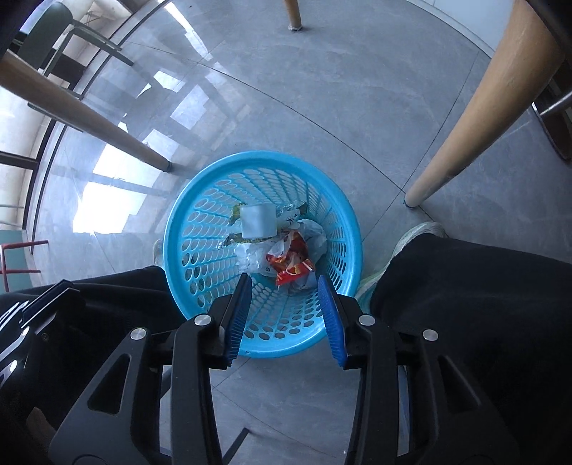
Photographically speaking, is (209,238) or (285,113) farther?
(285,113)

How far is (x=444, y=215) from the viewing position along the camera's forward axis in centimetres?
47.0

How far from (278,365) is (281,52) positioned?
38.41 inches

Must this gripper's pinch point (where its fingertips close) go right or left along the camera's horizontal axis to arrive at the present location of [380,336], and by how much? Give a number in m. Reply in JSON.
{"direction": "right", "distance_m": 0.032}

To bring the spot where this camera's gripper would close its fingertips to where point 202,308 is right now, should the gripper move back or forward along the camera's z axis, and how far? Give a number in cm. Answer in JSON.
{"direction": "forward", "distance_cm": 17.4}

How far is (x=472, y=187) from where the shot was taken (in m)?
0.45

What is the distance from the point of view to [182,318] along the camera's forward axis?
0.40m

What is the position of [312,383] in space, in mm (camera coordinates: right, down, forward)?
(78, 442, 512)

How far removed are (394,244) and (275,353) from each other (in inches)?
15.20

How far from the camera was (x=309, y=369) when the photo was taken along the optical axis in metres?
0.52

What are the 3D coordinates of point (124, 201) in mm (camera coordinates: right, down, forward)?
(-599, -99, 663)

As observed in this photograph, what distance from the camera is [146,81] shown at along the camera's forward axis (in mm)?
690

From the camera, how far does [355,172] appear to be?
52.0cm

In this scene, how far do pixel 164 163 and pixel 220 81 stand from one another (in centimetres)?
33.7

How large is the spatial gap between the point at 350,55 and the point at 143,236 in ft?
2.98

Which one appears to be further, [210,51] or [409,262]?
[210,51]

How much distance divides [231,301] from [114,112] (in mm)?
1175

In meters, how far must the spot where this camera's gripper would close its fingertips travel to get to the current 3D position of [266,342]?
0.20

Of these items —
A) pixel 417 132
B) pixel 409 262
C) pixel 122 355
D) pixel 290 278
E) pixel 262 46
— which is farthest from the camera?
pixel 262 46

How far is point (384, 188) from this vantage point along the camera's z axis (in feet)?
1.66

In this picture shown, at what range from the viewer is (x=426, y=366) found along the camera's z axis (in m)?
0.05

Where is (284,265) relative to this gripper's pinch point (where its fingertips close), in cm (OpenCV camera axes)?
(-0.2, 3.1, 26.5)

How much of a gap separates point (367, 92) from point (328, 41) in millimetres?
265

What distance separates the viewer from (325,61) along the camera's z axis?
0.54m

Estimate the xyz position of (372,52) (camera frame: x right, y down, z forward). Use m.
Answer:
(0.288, -0.581, 0.515)

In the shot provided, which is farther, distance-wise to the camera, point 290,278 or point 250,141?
point 250,141

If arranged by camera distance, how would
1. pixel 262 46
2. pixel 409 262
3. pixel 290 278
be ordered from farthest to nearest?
pixel 262 46
pixel 290 278
pixel 409 262
